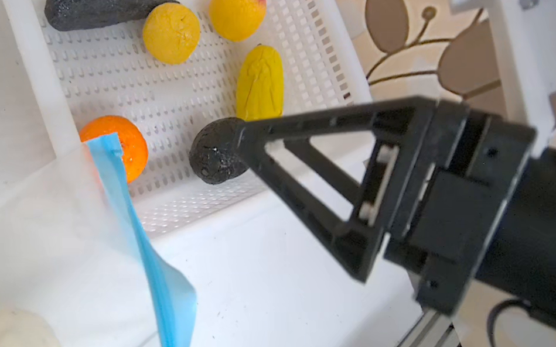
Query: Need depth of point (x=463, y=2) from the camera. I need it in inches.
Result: Roughly 7.1in
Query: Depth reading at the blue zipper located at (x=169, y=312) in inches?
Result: Roughly 3.6in
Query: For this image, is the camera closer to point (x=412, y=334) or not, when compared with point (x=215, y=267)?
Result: No
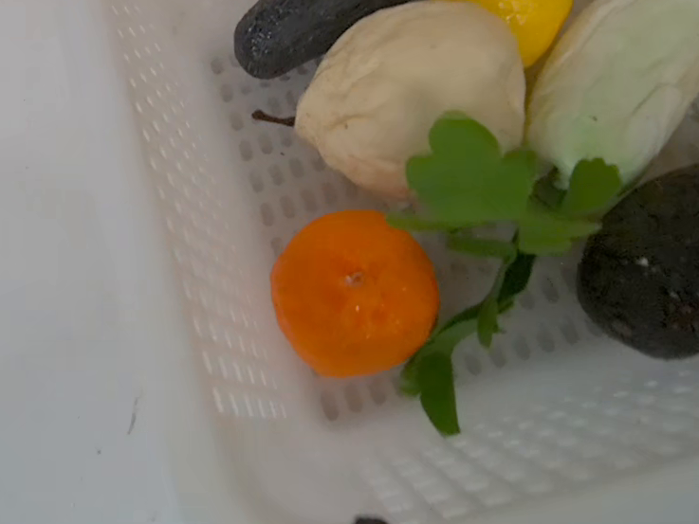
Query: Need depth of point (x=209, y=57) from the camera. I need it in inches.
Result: Roughly 12.1in
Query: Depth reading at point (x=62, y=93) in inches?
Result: Roughly 11.9in
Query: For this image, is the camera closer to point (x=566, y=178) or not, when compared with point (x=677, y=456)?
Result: No
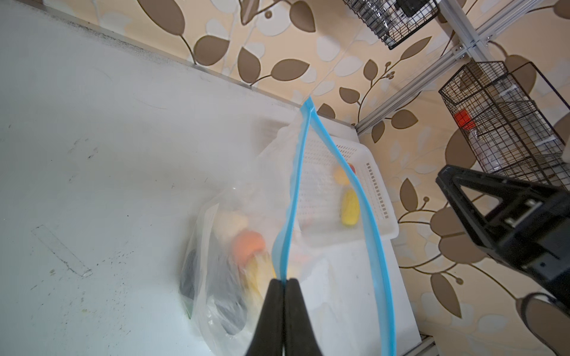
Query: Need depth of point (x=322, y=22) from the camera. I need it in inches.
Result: Roughly 19.7in
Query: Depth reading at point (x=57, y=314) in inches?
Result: Roughly 9.7in
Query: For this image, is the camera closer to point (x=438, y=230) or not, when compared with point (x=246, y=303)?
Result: No
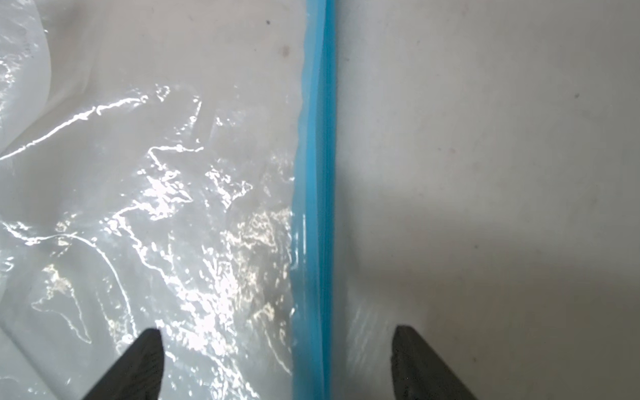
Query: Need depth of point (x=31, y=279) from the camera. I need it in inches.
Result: Roughly 6.1in
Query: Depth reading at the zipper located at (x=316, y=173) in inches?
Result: Roughly 4.7in
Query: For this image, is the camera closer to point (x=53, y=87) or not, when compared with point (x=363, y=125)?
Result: No
